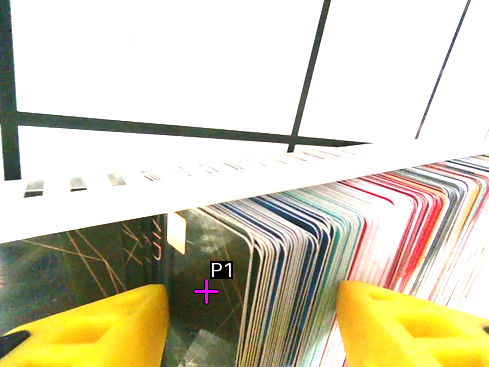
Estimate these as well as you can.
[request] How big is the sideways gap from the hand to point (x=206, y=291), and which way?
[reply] Left 0.5 inches
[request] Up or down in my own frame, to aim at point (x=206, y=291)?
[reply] Up
